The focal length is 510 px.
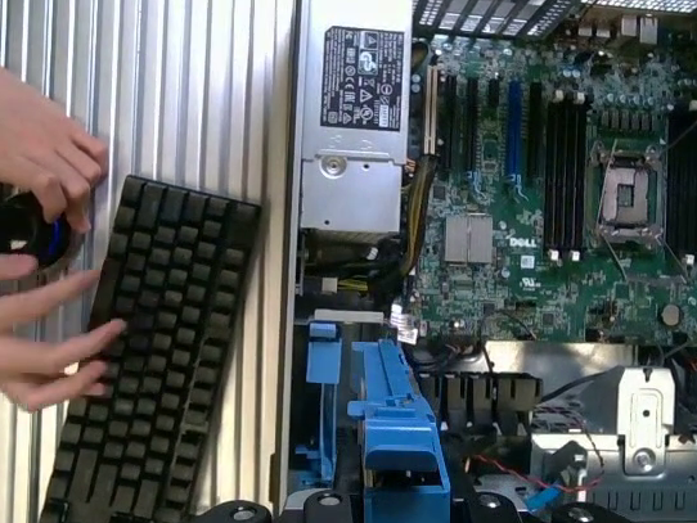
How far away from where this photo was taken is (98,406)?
438 millimetres

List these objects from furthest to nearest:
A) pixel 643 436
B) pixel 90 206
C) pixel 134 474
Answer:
1. pixel 90 206
2. pixel 134 474
3. pixel 643 436

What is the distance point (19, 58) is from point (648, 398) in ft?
2.060

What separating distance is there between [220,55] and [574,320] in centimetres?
42.1

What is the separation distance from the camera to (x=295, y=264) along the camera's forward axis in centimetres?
31.3

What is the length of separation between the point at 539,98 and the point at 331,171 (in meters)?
0.265

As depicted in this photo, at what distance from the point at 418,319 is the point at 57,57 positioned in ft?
1.372

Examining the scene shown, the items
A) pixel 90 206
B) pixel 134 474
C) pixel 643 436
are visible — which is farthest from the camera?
pixel 90 206

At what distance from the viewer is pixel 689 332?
487mm

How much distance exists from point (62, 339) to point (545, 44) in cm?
53.3

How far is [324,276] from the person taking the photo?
382mm

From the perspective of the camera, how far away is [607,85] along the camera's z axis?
485 mm

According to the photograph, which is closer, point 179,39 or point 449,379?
point 449,379

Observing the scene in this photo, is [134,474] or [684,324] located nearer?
[134,474]

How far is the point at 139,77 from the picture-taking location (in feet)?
1.573

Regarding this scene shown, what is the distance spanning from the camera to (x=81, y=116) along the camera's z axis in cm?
47.5

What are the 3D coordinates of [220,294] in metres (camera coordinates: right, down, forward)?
(-0.112, 0.029, 0.443)

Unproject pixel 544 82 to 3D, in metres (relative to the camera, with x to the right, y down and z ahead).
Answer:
(0.188, -0.171, 0.481)

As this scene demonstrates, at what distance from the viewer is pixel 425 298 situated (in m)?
0.470

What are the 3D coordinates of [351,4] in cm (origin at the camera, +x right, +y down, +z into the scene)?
(0.2, -16.3, 32.0)

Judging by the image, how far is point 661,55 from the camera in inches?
19.25

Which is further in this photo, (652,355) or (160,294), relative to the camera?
(652,355)

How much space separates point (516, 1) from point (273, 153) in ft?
0.818
